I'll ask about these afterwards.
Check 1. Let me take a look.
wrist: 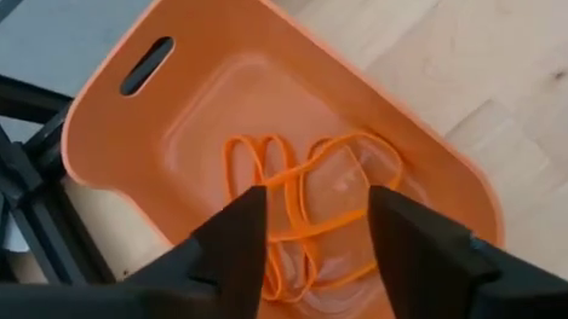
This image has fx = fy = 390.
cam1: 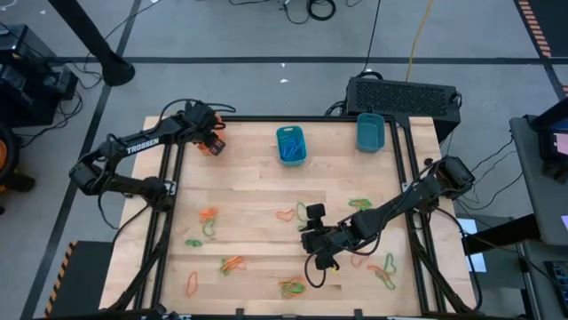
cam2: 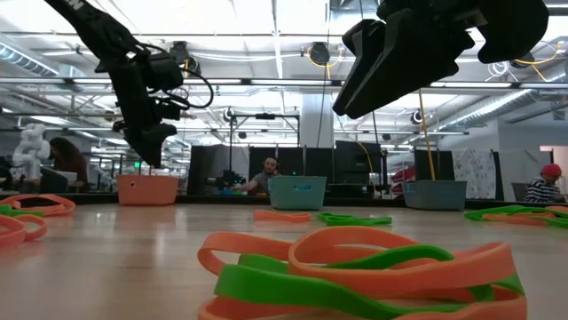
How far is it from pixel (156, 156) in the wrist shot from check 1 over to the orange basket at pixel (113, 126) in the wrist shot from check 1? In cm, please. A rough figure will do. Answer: 3
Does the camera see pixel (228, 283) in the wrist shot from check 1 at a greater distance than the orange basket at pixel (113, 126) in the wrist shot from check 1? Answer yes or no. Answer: No
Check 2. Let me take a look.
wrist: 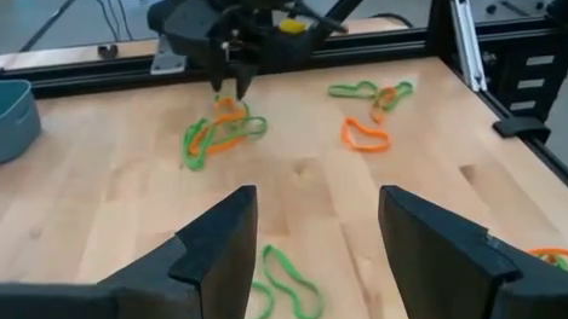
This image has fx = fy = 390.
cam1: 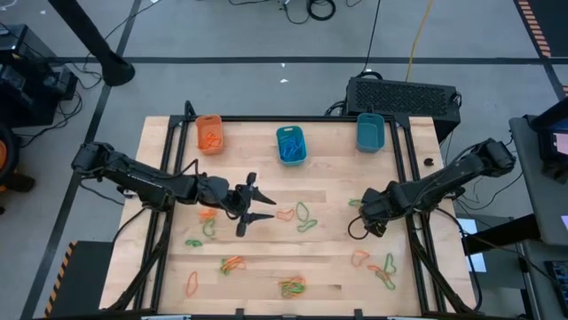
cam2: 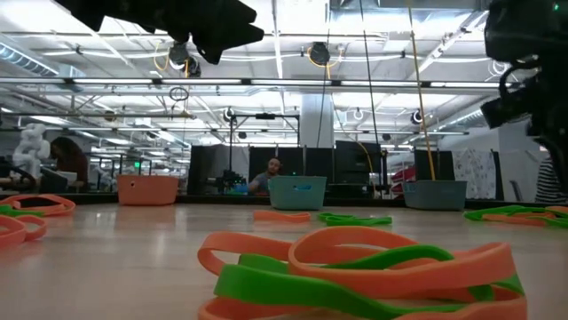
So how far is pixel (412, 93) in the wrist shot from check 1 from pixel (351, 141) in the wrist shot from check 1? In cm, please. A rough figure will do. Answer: 4
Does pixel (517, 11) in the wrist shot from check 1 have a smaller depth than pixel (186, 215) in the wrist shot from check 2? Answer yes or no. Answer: Yes
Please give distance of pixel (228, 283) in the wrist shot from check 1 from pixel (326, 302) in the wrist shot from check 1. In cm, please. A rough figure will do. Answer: 13
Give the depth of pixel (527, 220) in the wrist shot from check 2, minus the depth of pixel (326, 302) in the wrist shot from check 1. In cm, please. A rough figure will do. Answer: 17
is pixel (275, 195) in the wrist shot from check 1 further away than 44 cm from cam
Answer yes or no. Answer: No
